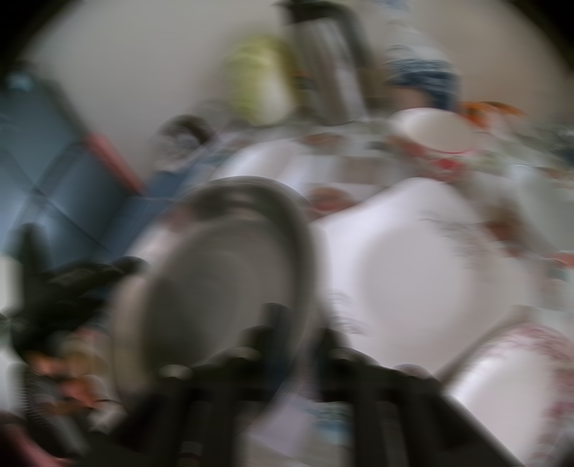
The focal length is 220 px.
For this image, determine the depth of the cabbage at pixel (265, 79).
The cabbage at pixel (265, 79) has a depth from the camera of 318 mm.
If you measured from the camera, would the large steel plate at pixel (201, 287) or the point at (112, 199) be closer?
Of the large steel plate at pixel (201, 287) and the point at (112, 199), the shallower in depth is the large steel plate at pixel (201, 287).
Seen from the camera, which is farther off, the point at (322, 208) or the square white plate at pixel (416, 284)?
Between the point at (322, 208) and the square white plate at pixel (416, 284), the object deeper in the scene is the point at (322, 208).
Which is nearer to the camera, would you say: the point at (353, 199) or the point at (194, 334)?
Of the two, the point at (353, 199) and the point at (194, 334), the one nearest the camera is the point at (194, 334).
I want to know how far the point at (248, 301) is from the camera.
The distance between the lens and the point at (248, 301) is 163 mm.
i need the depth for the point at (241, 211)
In this image, the depth of the point at (241, 211) is roughly 203 mm.
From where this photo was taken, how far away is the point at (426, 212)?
The depth at the point at (426, 212) is 193 mm.
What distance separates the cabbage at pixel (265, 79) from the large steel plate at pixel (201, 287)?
The large steel plate at pixel (201, 287) lies at a distance from the cabbage at pixel (265, 79) of about 382 mm.
